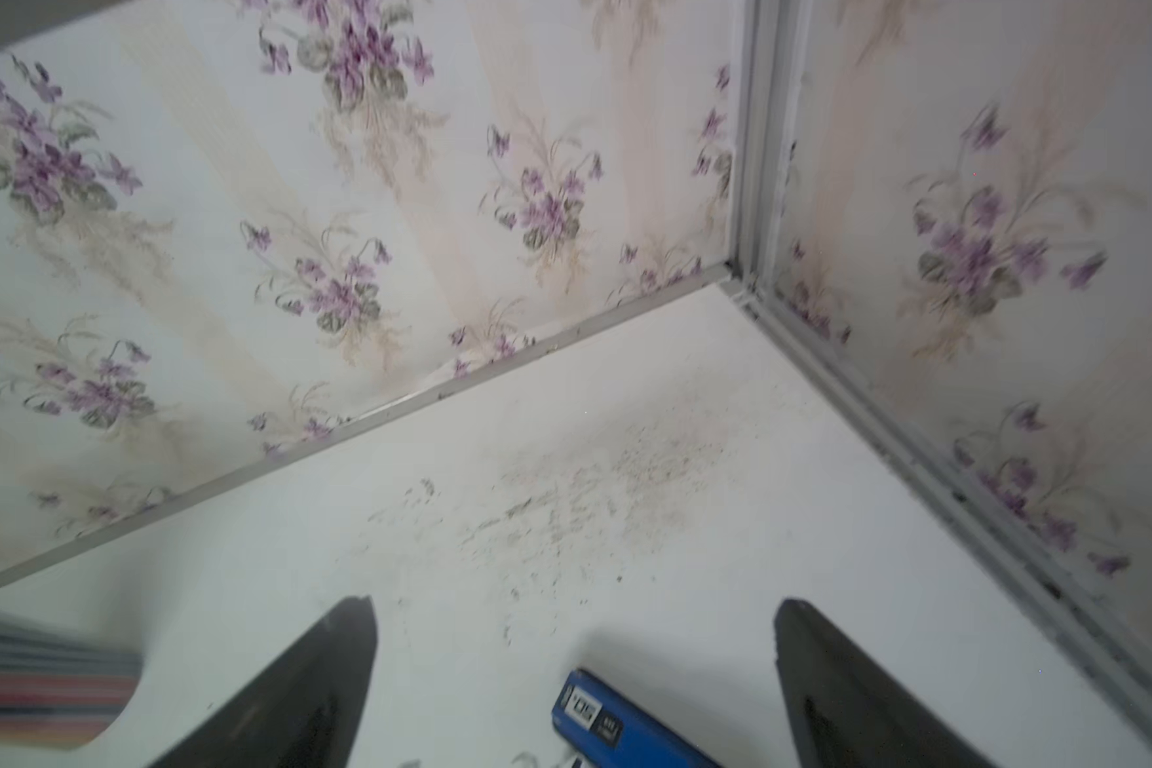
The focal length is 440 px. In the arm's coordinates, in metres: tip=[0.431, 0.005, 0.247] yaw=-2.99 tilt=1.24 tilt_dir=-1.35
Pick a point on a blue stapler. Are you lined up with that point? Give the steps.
Blue stapler: pixel (611, 724)
Where the gripper would land if lowered vertically: (638, 760)
Offset right in the image ≈ -0.013 m
Offset up in the image ≈ 0.014 m
Image right, in the arm's axes = (cos(yaw), sin(yaw)) = (cos(-2.99), sin(-2.99)) = (-0.989, -0.151)
Image up, in the arm's axes = (-sin(yaw), cos(yaw)) = (0.151, -0.989)
Move = offset right × image right + offset up × image up = -0.013 × (-0.989, -0.151) + 0.014 × (0.151, -0.989) = (0.015, -0.012) m
New position = tip + move = (0.431, 0.005) + (0.015, -0.012) = (0.446, -0.007) m
Distance to move = √(0.015² + (-0.012)²) = 0.019 m
Lined up (within 0.02 m)? 0.019 < 0.02, so yes
